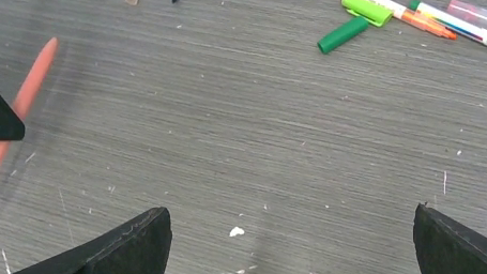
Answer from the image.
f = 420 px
To reach the lime-green cap at 377,14 from the image centre, should the gripper move towards or away from the image's right edge?
Options: towards | away from
towards
If the left and right halves of the photo were swapped, would the little green cap at 358,25 end up in the left half?
Options: yes | no
yes
